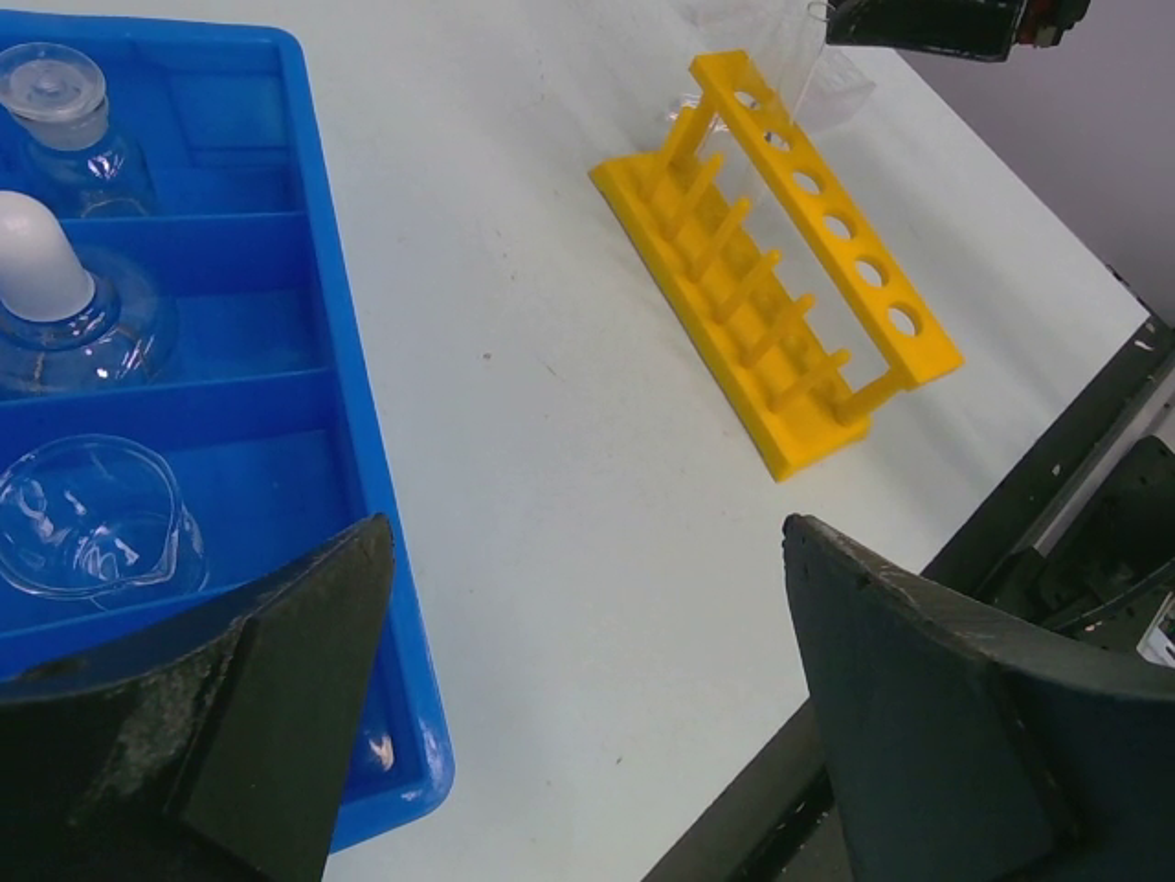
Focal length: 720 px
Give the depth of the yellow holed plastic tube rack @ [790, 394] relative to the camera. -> 0.410 m
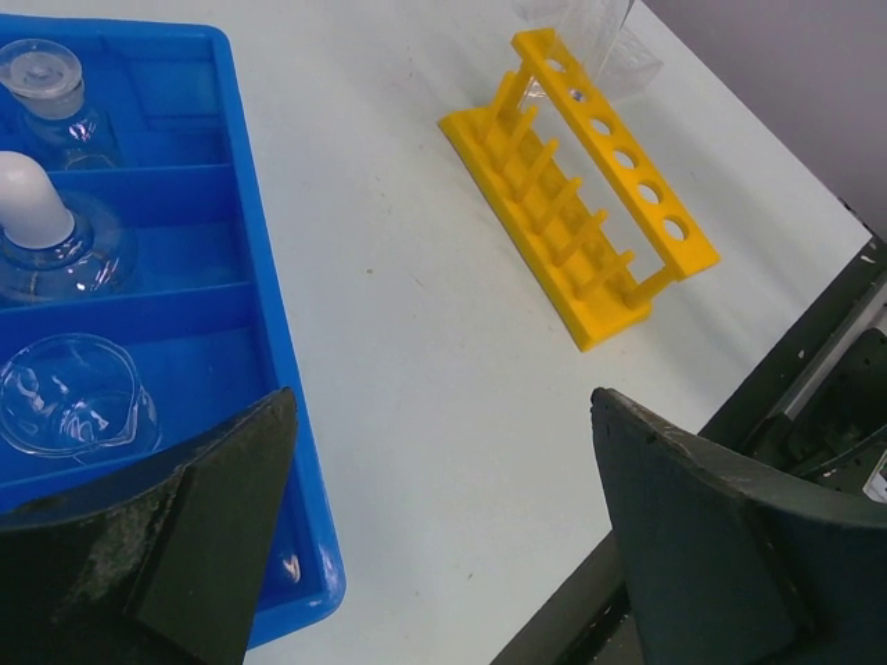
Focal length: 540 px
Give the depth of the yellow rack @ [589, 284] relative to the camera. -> 0.410 m
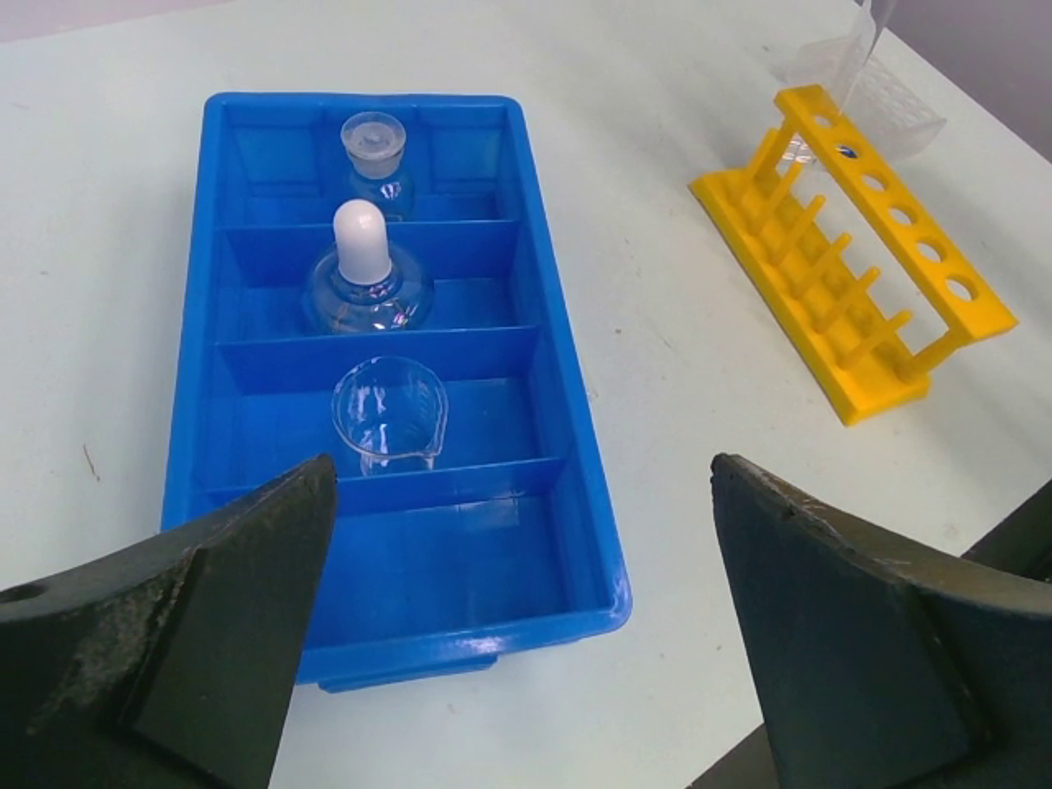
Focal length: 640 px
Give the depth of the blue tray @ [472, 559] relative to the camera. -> 0.359 m
